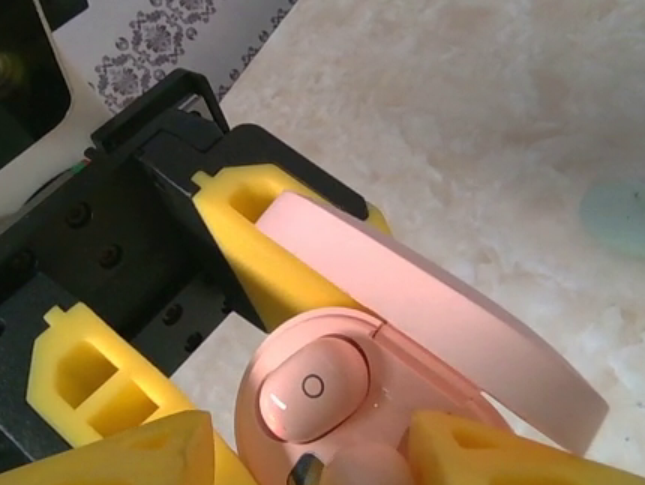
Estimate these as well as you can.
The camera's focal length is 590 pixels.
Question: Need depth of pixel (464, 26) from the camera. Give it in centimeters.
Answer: 50.1 cm.

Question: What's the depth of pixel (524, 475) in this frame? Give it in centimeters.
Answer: 7.2 cm.

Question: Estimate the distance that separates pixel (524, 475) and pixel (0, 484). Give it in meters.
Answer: 0.062 m.

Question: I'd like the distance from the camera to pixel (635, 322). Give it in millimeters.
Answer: 341 mm.

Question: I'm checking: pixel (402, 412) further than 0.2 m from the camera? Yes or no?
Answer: No.

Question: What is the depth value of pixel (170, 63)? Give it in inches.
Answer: 26.0 in.

